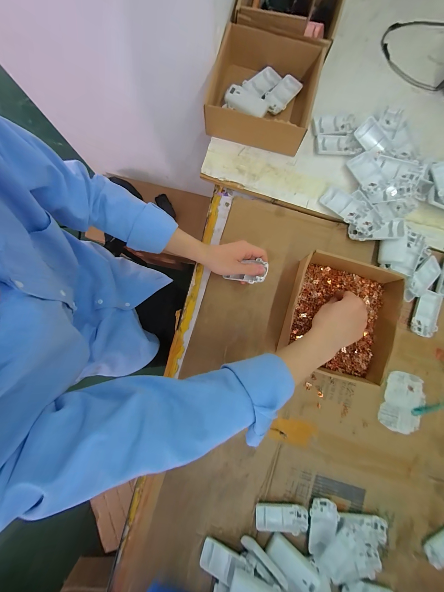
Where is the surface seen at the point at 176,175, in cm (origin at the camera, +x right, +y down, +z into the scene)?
(-16.9, -44.7, 78.5)

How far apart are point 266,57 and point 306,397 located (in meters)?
0.72

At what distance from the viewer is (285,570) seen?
14.11 inches

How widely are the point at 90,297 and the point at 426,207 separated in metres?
0.76

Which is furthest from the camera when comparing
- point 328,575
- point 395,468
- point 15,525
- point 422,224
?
point 15,525

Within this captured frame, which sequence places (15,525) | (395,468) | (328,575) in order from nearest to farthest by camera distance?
(328,575), (395,468), (15,525)

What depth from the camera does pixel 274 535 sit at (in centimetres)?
37.9

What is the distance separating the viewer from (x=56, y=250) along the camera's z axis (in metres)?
0.34

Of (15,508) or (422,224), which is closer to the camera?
(15,508)

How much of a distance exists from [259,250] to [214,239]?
0.12 meters

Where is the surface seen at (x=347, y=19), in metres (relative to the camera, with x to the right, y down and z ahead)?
(0.295, -0.651, 0.498)

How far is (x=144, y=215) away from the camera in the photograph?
0.39 meters

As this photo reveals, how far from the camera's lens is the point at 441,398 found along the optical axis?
416 mm

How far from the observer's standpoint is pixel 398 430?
0.41 meters

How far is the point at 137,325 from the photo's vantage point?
513 millimetres

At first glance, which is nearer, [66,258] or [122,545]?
[66,258]

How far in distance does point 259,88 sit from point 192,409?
25.06 inches

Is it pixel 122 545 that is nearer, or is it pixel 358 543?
pixel 358 543

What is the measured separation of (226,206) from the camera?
479mm

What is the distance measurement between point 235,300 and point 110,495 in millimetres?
975

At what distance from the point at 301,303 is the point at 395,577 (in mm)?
518

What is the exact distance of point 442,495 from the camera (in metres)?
0.40

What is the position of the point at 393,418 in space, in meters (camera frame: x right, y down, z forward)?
(0.339, 0.242, 0.418)
